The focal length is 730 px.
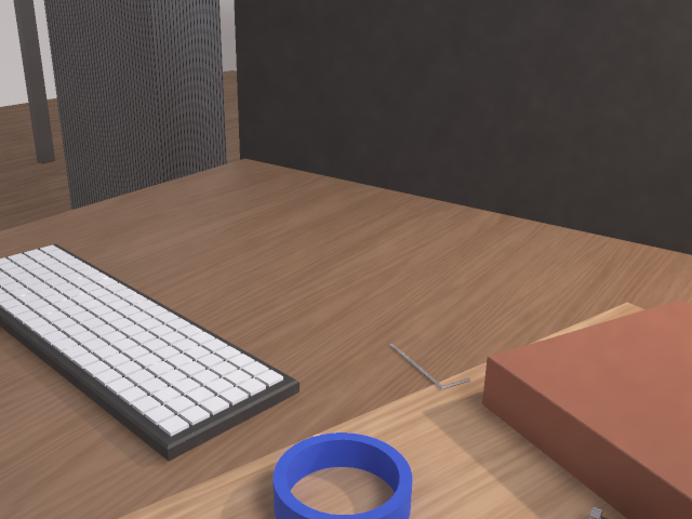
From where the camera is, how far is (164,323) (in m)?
0.698

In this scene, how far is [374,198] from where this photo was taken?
1.121m

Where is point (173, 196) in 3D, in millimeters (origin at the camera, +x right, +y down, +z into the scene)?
(-263, -97, 1112)

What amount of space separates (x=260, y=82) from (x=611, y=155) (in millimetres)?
601

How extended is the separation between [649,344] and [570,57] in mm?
467

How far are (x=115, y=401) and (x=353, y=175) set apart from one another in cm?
69.5

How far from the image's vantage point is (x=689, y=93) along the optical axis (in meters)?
0.873

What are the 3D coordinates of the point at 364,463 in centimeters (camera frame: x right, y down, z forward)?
(1.4, 14.7, 52.5)

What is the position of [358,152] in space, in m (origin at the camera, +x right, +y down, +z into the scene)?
(0.020, -0.172, 1.177)

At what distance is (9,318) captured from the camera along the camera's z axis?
705 mm

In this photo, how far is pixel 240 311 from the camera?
0.758m

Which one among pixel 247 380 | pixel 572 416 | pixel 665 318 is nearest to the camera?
pixel 572 416

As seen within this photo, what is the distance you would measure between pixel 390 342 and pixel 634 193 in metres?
0.443

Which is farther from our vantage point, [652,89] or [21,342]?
[652,89]

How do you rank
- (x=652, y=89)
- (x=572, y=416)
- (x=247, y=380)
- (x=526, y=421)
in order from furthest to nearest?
(x=652, y=89) > (x=247, y=380) > (x=526, y=421) > (x=572, y=416)

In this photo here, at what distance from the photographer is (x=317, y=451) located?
20.47 inches

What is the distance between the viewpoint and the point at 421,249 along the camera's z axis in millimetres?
930

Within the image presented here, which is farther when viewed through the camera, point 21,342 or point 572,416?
point 21,342

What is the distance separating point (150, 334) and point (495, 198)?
579 mm

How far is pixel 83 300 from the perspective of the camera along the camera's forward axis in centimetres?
73.8

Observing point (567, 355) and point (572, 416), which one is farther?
point (567, 355)

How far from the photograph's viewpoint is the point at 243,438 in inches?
22.06

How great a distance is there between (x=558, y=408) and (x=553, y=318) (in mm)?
244
